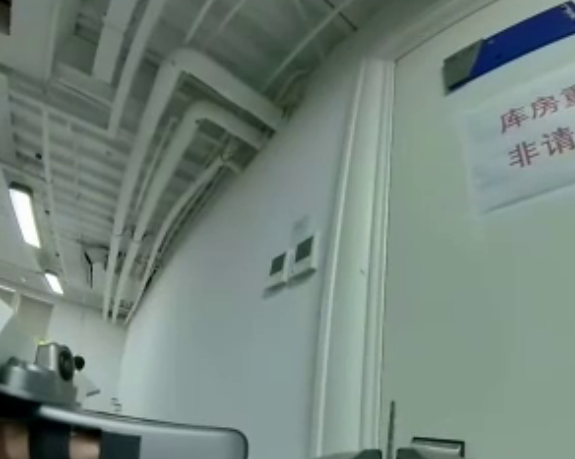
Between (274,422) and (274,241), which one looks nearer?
(274,422)

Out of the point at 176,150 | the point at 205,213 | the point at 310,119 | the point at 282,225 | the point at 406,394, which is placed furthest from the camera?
the point at 205,213

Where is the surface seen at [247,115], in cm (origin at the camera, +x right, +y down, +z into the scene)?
(-18.8, -49.8, 138.4)

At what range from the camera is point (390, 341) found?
0.368 m

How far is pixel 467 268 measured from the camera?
31.4 cm

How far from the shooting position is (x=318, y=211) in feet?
2.291

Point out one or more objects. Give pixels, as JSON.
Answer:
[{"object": "blue plate", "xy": [516, 44]}]

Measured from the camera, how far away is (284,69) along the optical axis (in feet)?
4.237

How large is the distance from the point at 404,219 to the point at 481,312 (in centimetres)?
21.1

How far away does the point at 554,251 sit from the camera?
22.8 cm

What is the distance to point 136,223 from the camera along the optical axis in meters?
2.317

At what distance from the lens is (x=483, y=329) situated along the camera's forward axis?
26.0 centimetres

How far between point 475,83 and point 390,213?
284 millimetres

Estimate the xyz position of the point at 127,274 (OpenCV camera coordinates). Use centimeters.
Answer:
(-171.6, 40.0, 321.2)

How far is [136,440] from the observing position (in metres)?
0.112

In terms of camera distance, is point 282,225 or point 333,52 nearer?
point 282,225

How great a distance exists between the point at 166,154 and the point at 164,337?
1035mm

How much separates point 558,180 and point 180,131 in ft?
4.847
